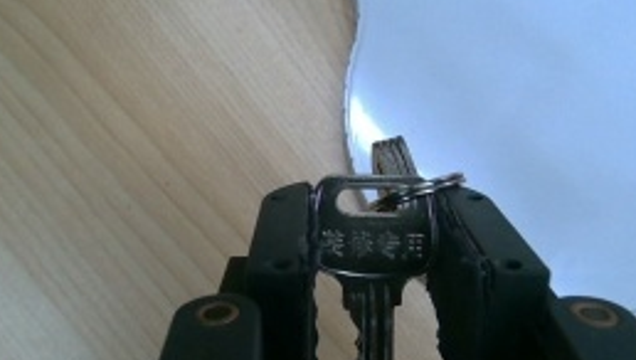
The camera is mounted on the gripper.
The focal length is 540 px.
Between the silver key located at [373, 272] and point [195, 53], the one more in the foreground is the silver key located at [373, 272].
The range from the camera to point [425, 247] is 3.2 inches.
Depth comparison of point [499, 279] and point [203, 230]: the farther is point [203, 230].
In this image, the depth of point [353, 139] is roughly 8.4 inches.
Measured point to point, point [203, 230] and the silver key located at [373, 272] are 6.0 inches apart.
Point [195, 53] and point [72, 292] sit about 4.4 inches from each other.
